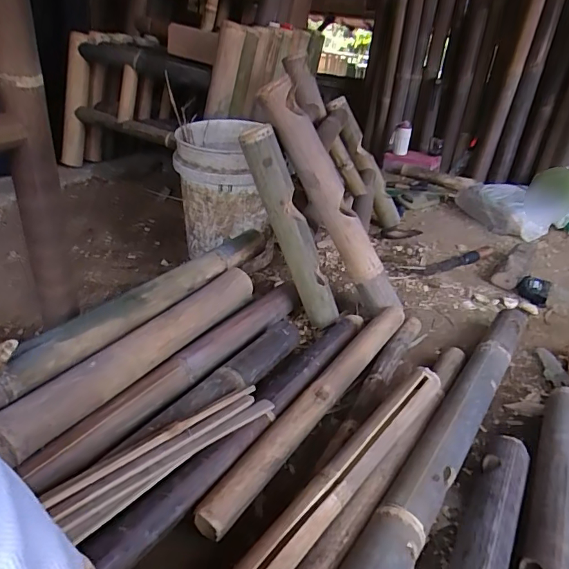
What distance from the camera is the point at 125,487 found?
611 mm

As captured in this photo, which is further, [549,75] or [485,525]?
[549,75]

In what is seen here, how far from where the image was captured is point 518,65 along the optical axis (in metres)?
2.277

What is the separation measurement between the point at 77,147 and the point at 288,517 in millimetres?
1650

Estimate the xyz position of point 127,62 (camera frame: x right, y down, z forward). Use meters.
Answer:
(-0.532, -0.753, 1.534)

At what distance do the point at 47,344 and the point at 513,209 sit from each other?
165.8 centimetres

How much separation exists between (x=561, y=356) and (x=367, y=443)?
2.157ft

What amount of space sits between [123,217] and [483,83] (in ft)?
6.911

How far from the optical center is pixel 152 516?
616 millimetres

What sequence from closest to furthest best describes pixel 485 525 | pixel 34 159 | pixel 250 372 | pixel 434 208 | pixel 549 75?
pixel 485 525 → pixel 34 159 → pixel 250 372 → pixel 434 208 → pixel 549 75

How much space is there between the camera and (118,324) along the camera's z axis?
2.628 feet

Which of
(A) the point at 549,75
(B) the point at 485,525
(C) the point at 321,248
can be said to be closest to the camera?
(B) the point at 485,525

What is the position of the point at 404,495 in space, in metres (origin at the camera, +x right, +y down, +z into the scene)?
(0.171, 0.301, 0.645)

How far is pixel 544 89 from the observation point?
2202mm

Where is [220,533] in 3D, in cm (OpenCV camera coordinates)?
(-8.9, 34.8, 63.0)

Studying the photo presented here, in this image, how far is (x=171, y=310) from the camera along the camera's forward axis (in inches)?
34.29

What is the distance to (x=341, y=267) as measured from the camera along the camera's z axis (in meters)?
1.352

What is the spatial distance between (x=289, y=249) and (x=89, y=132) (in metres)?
1.151

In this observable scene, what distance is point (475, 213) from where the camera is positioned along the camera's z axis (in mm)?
1812

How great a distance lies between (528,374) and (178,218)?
118.4cm

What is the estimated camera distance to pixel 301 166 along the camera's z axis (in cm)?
99.1

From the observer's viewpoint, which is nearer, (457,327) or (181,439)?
(181,439)

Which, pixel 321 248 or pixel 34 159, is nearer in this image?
pixel 34 159
